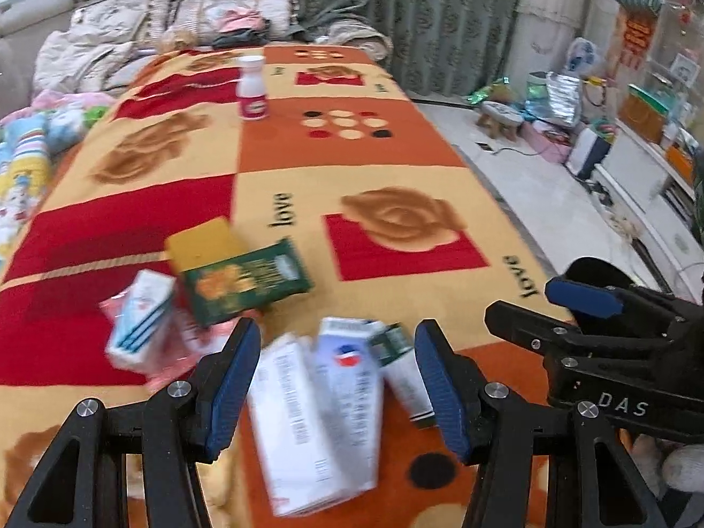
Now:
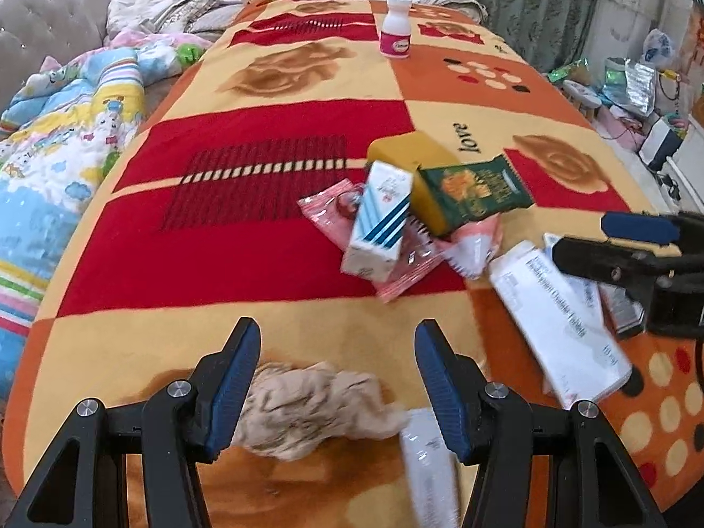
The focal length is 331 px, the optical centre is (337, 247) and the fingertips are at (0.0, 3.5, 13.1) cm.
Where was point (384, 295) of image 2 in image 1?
[153, 385]
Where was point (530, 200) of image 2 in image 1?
[313, 282]
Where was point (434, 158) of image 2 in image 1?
[219, 249]
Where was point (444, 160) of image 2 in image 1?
[227, 251]
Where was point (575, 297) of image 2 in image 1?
[317, 397]
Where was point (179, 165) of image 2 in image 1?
[42, 260]
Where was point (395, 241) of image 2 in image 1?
[142, 346]
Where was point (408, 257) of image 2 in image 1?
[172, 352]
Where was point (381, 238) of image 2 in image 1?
[131, 344]
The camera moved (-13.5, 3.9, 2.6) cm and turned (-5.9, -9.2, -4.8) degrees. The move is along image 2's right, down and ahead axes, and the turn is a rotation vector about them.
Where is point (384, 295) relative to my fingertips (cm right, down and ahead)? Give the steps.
Same point in image 1: (153, 385)
Lens distortion: too large to triangulate
Estimated depth ≈ 19.8 cm
Right of the camera = (x − centre x) × depth ÷ focal length = (384 − 337) × 19.8 ÷ 331 = 2.8 cm
Down from the camera = (y − centre y) × depth ÷ focal length = (295 − 247) × 19.8 ÷ 331 = 2.9 cm
Offset = (right, down, depth) − fingertips = (2.8, 2.9, 19.8) − (0.0, 3.5, 13.1) = (2.8, -0.6, 6.7) cm
Between the fingers? no
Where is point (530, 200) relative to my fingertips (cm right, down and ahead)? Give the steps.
Same point in image 1: (313, 282)
Lens distortion: too large to triangulate
Estimated depth ≈ 22.7 cm
Right of the camera ≈ 15.3 cm
Down from the camera ≈ -3.7 cm
Offset = (right, down, depth) − fingertips = (15.3, -3.7, 22.7) − (0.0, 3.5, 13.1) = (15.3, -7.2, 9.6) cm
Between the fingers? no
